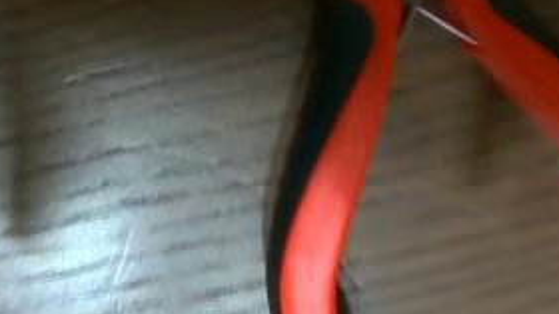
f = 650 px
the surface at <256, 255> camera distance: 11.8 cm
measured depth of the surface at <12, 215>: 11.0 cm
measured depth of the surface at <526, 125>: 11.3 cm
